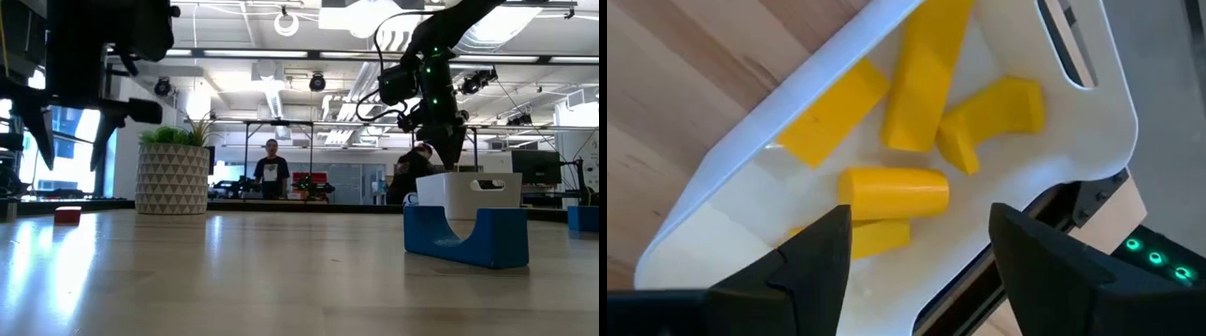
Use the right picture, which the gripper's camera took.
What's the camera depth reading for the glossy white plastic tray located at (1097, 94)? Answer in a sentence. The estimated depth of the glossy white plastic tray located at (1097, 94) from the camera is 6.8 in.
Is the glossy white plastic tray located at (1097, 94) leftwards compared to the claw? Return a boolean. False
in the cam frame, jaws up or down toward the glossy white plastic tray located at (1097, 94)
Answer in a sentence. For the jaws to point directly at the glossy white plastic tray located at (1097, 94), the camera frame direction is up.
